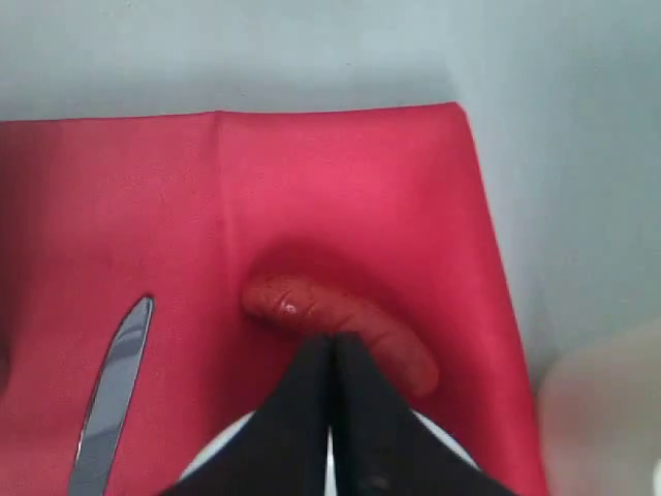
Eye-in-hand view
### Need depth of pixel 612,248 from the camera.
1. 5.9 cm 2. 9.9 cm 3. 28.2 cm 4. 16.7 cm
3. 28.2 cm

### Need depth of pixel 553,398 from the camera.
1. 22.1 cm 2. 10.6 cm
1. 22.1 cm

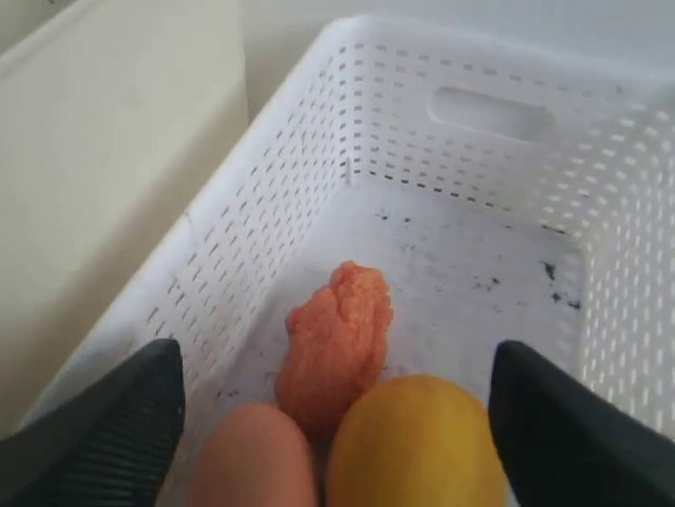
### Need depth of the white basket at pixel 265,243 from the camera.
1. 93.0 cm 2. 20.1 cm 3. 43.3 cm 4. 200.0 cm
2. 20.1 cm

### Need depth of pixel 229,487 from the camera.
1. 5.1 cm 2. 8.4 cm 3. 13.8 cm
3. 13.8 cm

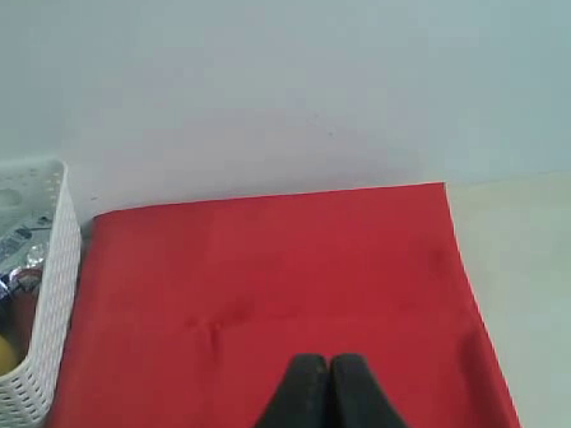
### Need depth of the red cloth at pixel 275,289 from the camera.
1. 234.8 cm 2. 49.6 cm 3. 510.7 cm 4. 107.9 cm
2. 49.6 cm

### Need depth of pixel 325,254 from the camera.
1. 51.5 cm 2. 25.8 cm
1. 51.5 cm

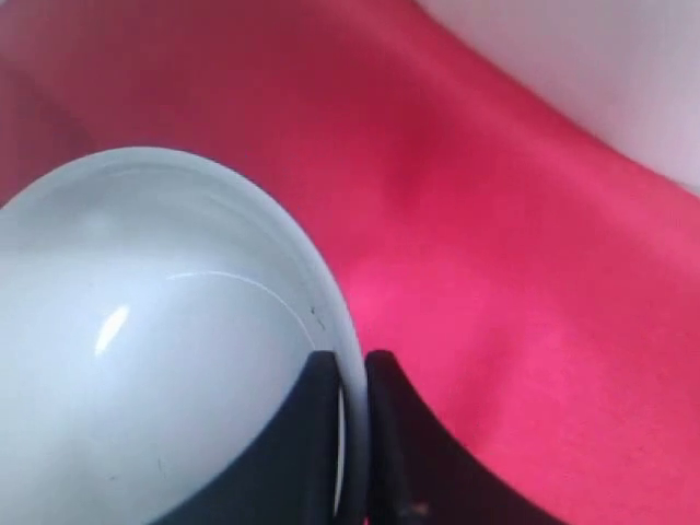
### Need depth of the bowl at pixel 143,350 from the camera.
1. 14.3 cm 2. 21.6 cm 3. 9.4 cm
1. 14.3 cm

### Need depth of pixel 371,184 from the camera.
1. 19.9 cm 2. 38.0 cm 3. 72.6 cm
1. 19.9 cm

